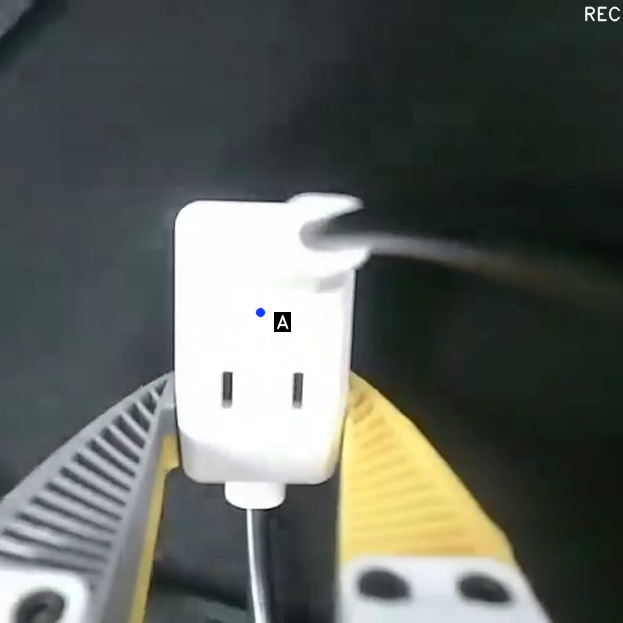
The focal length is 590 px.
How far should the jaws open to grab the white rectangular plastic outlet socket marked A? It measures about 33 millimetres.
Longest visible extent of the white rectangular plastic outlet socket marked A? Probably 54 millimetres.
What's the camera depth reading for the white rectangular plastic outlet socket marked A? Roughly 107 millimetres.
